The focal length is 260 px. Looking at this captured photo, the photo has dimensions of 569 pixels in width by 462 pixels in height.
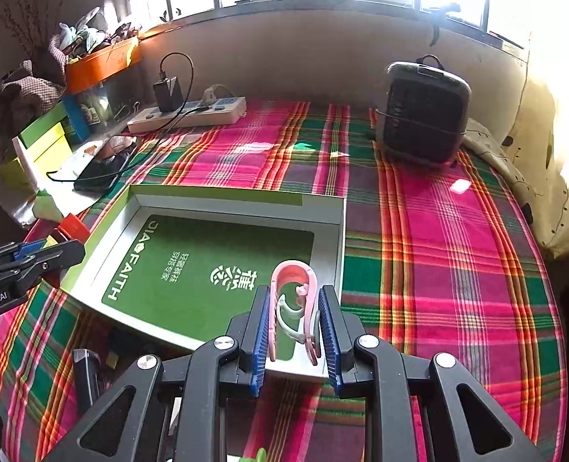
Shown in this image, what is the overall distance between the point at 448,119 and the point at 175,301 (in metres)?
0.348

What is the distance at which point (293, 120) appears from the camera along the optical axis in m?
0.404

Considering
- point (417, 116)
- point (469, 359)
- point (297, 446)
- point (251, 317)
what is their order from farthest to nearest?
1. point (417, 116)
2. point (469, 359)
3. point (297, 446)
4. point (251, 317)

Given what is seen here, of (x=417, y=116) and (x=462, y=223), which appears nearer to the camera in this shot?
(x=462, y=223)

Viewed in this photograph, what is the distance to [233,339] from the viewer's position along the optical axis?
0.078 meters

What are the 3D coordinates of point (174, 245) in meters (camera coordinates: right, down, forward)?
(-0.108, 0.015, 0.235)

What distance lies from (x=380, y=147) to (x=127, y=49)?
633 mm

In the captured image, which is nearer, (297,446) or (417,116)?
(297,446)

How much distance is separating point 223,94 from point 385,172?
36.1 centimetres

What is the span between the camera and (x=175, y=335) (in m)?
0.176

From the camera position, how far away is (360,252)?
22.0 centimetres

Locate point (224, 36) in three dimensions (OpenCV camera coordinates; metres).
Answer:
(-0.134, -0.425, 0.429)

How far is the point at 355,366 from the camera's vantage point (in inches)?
2.70

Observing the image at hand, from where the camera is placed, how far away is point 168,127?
0.425 metres

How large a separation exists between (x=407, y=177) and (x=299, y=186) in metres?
0.138

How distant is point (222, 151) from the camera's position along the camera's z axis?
345 mm

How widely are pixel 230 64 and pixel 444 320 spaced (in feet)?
1.951

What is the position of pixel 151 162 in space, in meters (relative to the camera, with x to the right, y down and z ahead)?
(-0.209, -0.107, 0.352)

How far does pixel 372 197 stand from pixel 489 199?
0.179 m

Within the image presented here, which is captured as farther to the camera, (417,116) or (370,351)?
(417,116)

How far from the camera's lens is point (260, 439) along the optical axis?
4.95 inches

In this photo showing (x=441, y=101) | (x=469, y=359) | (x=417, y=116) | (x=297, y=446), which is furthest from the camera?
(x=417, y=116)

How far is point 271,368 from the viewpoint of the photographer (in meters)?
0.129
